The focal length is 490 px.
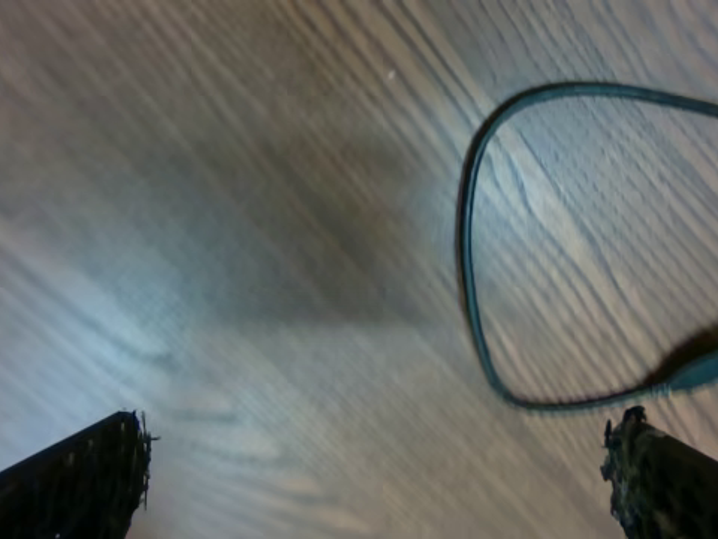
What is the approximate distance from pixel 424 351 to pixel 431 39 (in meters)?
0.121

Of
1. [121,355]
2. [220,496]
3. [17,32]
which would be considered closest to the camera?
[17,32]

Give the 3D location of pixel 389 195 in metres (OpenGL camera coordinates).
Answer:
(0.012, 0.028, -0.186)

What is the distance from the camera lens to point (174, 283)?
0.196 m

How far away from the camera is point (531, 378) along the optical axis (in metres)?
0.210

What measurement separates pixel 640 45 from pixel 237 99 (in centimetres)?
14.8

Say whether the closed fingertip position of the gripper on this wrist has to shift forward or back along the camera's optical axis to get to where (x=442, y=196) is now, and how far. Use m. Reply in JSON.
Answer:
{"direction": "forward", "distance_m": 0.091}

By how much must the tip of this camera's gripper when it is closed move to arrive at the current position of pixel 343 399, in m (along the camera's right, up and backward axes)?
(-0.011, -0.022, -0.117)

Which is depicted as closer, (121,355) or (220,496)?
(121,355)

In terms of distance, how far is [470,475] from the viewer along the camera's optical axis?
0.225m

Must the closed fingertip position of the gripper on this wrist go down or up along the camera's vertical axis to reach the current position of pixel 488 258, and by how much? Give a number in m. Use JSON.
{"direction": "up", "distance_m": 0.038}

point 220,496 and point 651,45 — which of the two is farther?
point 220,496

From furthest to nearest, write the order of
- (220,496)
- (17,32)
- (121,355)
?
(220,496) → (121,355) → (17,32)

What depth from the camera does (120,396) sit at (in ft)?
0.690

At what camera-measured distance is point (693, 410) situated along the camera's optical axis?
216 millimetres

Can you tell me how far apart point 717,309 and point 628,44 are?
0.119 meters

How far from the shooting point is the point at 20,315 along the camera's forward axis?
0.199m

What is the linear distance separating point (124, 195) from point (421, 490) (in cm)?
18.1

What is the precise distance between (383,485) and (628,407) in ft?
0.390

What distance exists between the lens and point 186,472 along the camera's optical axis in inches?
8.75

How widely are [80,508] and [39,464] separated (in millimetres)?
12

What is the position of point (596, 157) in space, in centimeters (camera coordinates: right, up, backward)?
(9.2, 4.3, -18.2)

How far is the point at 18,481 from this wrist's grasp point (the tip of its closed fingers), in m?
0.058

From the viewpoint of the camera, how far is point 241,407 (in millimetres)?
213

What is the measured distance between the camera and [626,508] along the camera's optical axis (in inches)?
3.56

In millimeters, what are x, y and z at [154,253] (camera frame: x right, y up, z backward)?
(-79, 6, -192)

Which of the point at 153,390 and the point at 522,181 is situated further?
the point at 153,390
